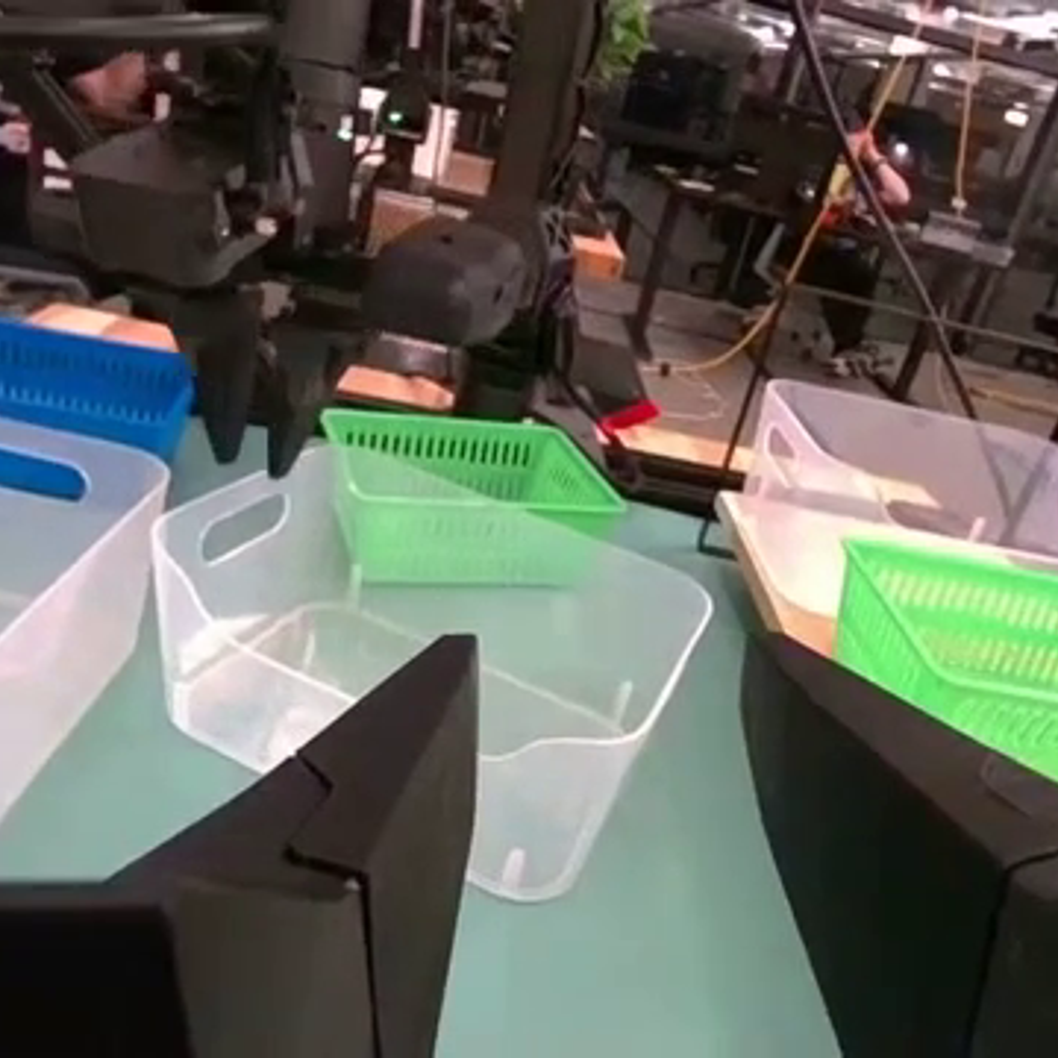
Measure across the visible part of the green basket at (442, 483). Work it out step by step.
True size ≈ 15.3 cm
Opposite edges: (337, 494), (624, 513)
Apparent size = √((624 − 337)² + (513 − 494)²) = 288 px
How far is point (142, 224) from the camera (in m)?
0.293
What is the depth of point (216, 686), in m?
0.355
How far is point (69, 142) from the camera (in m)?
0.533
